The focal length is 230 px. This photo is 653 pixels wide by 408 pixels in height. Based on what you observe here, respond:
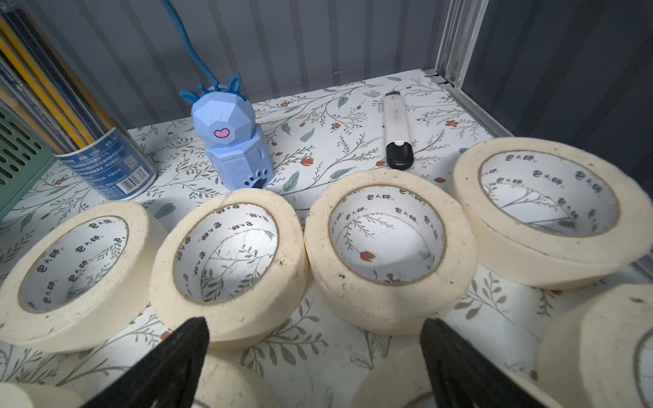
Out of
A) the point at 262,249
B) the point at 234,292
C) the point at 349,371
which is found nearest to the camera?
the point at 349,371

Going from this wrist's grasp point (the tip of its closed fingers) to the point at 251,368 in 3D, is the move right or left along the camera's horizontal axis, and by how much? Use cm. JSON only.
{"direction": "left", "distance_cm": 4.4}

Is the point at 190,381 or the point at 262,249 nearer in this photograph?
the point at 190,381

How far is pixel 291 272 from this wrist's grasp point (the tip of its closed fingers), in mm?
63

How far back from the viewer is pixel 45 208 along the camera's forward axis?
0.292 m

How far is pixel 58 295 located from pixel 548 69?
56.7 centimetres

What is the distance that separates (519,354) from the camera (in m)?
0.141

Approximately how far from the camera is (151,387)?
2.58 inches

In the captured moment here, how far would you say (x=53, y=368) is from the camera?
6.74 inches

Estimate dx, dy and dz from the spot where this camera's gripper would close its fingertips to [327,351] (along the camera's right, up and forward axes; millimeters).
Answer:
(7, -45, 60)

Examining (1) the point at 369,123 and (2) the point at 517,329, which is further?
(1) the point at 369,123

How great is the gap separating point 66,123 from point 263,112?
231mm

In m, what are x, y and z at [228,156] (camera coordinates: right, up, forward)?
(-0.086, 0.040, 0.224)

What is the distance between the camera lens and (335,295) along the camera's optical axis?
0.143 m

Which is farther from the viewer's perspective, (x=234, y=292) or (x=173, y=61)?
(x=173, y=61)

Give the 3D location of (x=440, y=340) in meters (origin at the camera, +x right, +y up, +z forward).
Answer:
(0.045, -0.047, 0.082)

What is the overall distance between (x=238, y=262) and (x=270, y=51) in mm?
349

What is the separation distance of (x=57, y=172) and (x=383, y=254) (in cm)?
47.5

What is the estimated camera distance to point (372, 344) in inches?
6.06

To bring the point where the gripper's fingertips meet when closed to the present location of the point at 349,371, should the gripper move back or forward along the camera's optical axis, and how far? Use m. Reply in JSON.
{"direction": "forward", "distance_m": 0.051}

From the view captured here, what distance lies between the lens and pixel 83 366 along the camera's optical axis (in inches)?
6.67

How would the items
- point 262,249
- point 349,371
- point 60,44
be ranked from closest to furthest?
point 349,371 → point 262,249 → point 60,44

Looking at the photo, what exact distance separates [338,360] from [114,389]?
0.408 ft

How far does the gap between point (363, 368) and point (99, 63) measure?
1.793ft

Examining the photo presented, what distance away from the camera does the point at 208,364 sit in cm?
12.8

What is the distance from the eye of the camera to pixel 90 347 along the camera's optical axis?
0.177 metres

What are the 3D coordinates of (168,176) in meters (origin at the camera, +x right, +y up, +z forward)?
(-0.195, 0.029, 0.301)
